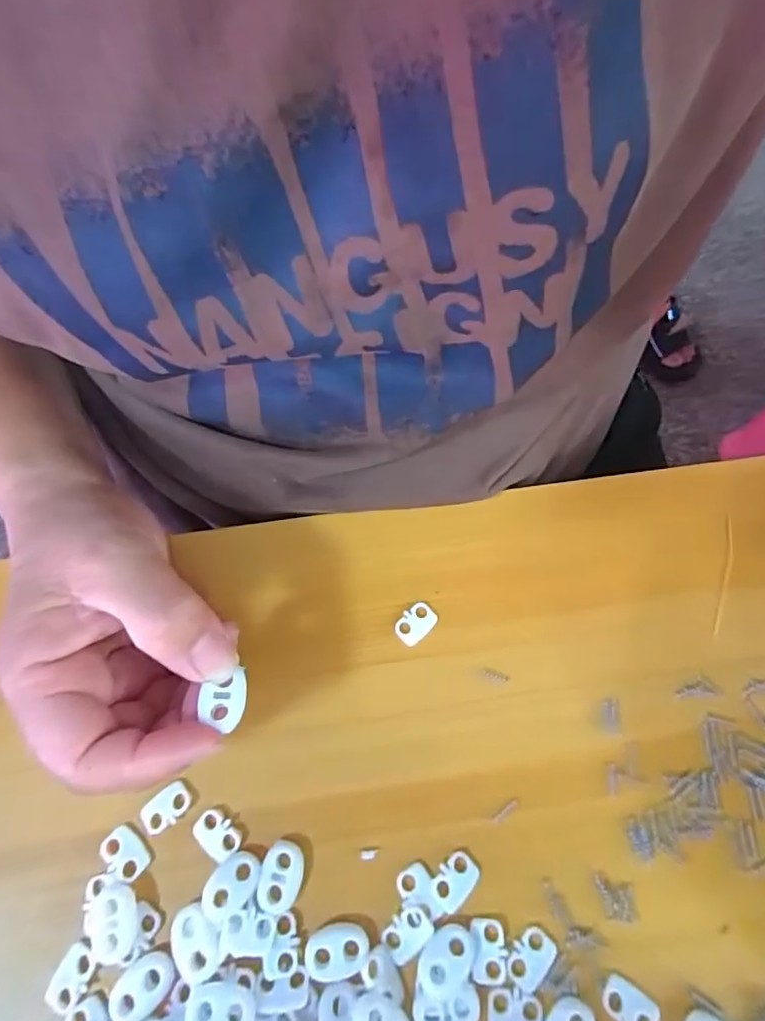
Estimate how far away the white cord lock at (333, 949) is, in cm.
19.4
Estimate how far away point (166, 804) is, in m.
0.212
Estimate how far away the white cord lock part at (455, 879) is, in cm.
20.4
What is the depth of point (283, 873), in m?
0.202
